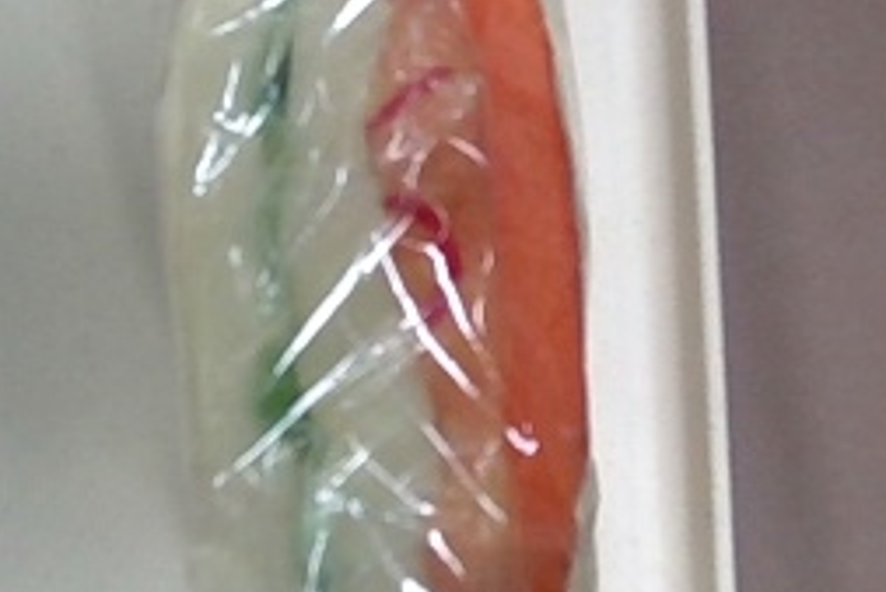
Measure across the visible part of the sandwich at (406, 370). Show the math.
True span: about 3.5 cm
Edges: (184, 388), (586, 357)
Span in the image = sqrt((586 - 184)^2 + (388 - 357)^2) = 403 px
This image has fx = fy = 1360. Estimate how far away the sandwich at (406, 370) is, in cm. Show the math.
Distance = focal length * true span / span in the image = 1360 * 3.5 / 403 = 11.8 cm
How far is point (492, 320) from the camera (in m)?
0.115
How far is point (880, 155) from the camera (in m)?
0.245
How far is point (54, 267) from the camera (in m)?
0.224
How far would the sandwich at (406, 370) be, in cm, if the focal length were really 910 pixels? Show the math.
Distance = focal length * true span / span in the image = 910 * 3.5 / 403 = 7.9 cm
